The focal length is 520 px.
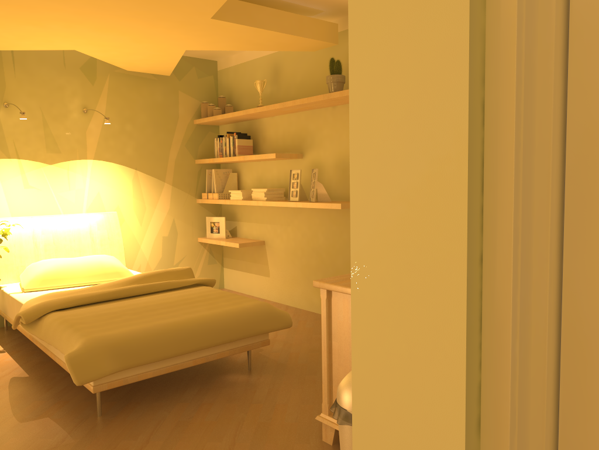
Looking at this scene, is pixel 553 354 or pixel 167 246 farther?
pixel 167 246

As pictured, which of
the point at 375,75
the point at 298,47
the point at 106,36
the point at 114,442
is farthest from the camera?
the point at 298,47

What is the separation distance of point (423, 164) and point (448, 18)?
0.31 m

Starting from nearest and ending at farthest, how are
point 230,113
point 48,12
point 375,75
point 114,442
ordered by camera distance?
point 375,75 → point 114,442 → point 48,12 → point 230,113

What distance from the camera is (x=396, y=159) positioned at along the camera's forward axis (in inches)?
48.3

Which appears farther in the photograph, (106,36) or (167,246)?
(167,246)

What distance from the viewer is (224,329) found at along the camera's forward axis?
283 cm

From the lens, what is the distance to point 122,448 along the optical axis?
7.43 feet

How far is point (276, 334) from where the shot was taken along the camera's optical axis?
3.89 m

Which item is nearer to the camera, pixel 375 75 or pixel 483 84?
pixel 483 84

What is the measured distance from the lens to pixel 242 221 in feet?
17.3

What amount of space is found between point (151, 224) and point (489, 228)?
432 centimetres

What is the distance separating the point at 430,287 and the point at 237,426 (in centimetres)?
161

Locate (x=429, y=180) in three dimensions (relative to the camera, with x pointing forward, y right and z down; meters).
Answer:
(1.16, 0.29, -0.10)

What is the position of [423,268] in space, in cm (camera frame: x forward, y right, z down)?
(119, 28, 10)

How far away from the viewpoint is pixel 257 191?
4648mm

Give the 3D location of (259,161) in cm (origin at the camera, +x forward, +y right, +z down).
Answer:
(497, -38, -61)

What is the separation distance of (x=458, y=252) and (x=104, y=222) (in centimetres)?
408

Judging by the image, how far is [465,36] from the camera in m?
1.07

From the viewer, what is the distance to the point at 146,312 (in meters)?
2.93

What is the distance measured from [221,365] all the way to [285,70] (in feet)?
8.65

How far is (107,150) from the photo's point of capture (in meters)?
4.71

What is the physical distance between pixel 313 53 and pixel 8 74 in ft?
8.10
